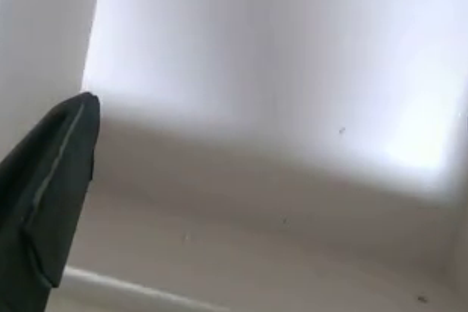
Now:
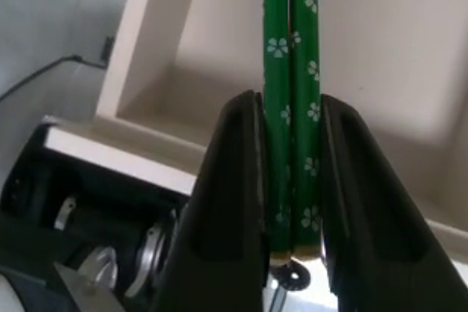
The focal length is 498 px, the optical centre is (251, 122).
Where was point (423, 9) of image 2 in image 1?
[423, 15]
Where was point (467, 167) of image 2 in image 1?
out of view
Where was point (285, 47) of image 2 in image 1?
moved
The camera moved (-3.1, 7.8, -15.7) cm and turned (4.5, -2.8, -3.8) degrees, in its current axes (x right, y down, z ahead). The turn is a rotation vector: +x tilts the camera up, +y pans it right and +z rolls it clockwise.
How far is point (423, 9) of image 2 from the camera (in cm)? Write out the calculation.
Same point in image 1: (423, 15)
Lens distortion: small
Without the rotation = (423, 15) rotated by (-4.5, 2.8, 3.8) degrees = (454, 66)
Disparity in y = 66 - 9 = 57 px
Pixels from centre = 66 - 122 = -56 px
Depth = (focal length * move down - pixels from centre * move ahead) / disparity = (498 * 7.8 - (-56) * (-15.7)) / 57 = (3884.4 - 879.2) / 57 = 3005.2 / 57 = 52.7 cm
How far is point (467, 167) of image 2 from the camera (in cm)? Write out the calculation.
Same point in image 1: out of view, so can't triangulate
Depth: about 46.2 cm
